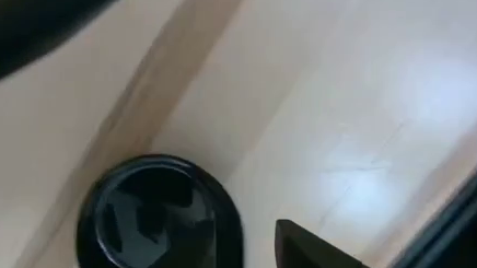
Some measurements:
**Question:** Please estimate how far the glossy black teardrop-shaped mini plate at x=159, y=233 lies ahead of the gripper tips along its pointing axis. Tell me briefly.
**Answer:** Close to 0.007 m.

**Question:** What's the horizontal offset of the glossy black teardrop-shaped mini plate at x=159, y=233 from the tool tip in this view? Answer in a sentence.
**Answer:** My estimate is 0.029 m to the left.

